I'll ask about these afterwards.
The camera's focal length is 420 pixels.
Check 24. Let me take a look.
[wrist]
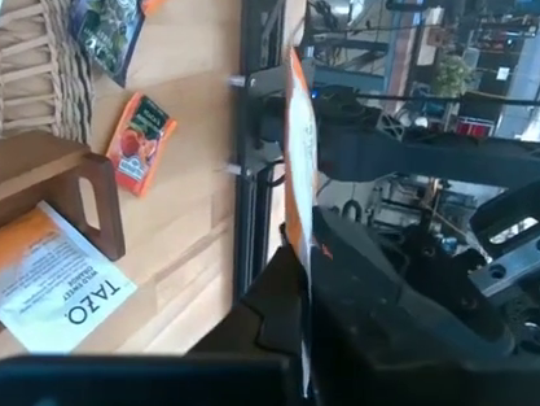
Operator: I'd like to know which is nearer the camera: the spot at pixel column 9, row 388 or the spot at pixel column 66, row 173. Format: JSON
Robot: {"answer": "spot at pixel column 9, row 388"}
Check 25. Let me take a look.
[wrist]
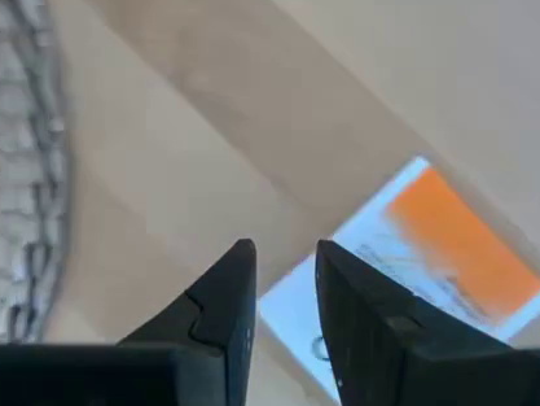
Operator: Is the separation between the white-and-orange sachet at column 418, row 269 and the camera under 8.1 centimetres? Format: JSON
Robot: {"answer": false}
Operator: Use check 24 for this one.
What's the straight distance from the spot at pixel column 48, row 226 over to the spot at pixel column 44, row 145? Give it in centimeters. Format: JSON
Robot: {"answer_cm": 5.0}
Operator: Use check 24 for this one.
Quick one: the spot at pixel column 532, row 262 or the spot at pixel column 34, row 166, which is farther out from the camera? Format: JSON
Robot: {"answer": "spot at pixel column 34, row 166"}
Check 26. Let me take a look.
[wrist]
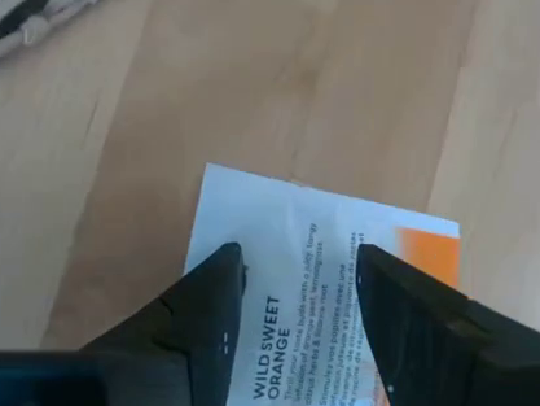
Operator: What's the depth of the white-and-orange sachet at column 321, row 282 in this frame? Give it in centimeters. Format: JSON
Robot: {"answer_cm": 10.9}
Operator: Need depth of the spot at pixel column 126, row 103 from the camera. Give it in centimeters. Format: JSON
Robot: {"answer_cm": 8.8}
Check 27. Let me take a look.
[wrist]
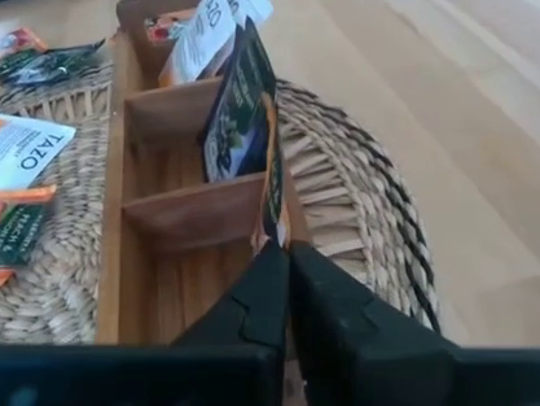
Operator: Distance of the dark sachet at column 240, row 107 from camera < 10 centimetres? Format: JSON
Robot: {"answer": false}
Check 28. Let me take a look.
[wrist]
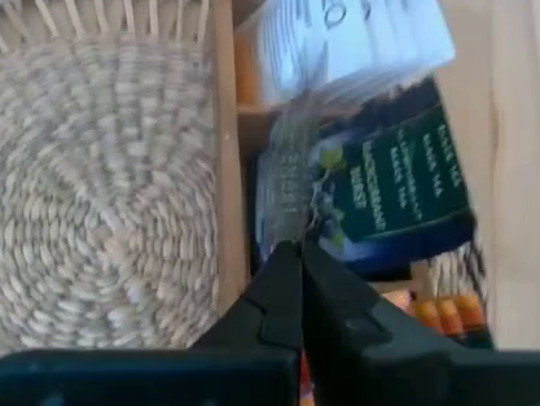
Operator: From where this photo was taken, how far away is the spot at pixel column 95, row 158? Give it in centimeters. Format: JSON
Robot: {"answer_cm": 20.7}
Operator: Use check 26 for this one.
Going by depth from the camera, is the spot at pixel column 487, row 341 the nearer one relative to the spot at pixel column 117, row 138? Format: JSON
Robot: {"answer": true}
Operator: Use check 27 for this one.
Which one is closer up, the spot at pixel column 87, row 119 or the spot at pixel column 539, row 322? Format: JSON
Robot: {"answer": "spot at pixel column 539, row 322"}
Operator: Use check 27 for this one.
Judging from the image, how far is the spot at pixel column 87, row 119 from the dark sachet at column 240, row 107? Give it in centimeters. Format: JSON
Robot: {"answer_cm": 16.0}
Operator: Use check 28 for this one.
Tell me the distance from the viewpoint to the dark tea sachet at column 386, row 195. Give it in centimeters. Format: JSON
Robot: {"answer_cm": 15.2}
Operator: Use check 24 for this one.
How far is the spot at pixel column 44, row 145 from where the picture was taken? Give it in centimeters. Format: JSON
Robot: {"answer_cm": 23.4}
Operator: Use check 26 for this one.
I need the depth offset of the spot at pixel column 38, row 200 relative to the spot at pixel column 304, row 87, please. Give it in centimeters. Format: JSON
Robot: {"answer_cm": -2.1}
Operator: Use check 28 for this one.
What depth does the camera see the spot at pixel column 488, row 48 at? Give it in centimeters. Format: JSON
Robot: {"answer_cm": 27.5}
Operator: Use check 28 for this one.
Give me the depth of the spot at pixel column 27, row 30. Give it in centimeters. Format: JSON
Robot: {"answer_cm": 22.6}
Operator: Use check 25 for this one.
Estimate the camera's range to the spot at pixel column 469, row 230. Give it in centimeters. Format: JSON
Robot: {"answer_cm": 14.8}
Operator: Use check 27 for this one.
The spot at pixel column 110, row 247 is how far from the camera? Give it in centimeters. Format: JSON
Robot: {"answer_cm": 16.2}
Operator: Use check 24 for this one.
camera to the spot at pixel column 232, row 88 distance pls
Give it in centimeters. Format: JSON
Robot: {"answer_cm": 46.8}
